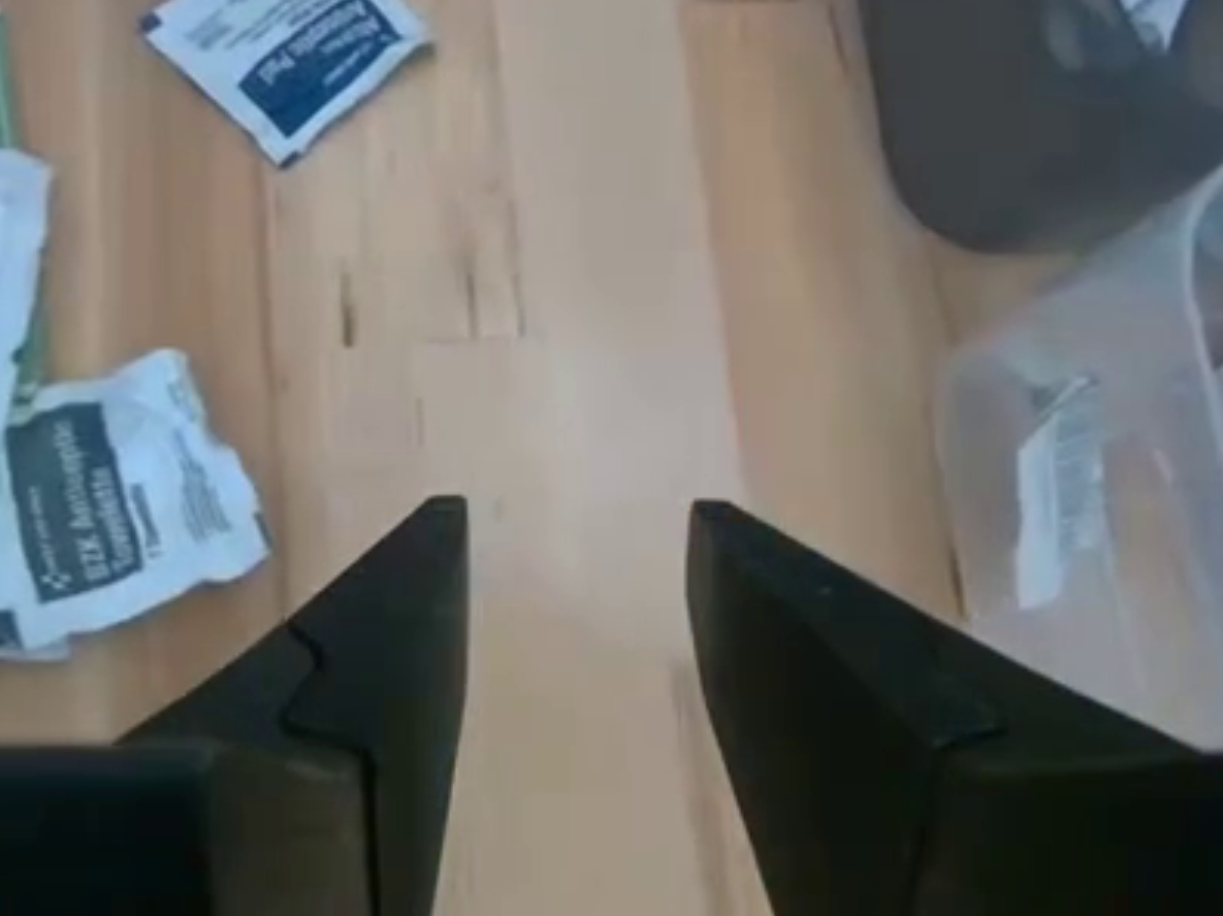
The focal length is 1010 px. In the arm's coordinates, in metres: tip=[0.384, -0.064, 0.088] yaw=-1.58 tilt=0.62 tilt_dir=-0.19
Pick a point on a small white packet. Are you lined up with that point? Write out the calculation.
Small white packet: at (286, 32)
Going straight down, the gripper lands at: (473, 575)
Error right in the picture ≈ -0.044 m
Error up in the picture ≈ 0.117 m
Picture right, in the arm's axes = (cos(yaw), sin(yaw)) = (cos(-1.58), sin(-1.58)) = (-0.009, -1.000)
Picture up, in the arm's axes = (-sin(yaw), cos(yaw)) = (1.000, -0.009)
Move = error right * picture right + error up * picture up = -0.044 * (-0.009, -1.000) + 0.117 * (1.000, -0.009) = (0.117, 0.043) m
New position = tip + move = (0.384, -0.064) + (0.117, 0.043) = (0.501, -0.021) m
Length of the move = sqrt(0.117^2 + 0.043^2) = 0.125 m
Lined up (within 0.02 m)? 0.125 >= 0.02, so no
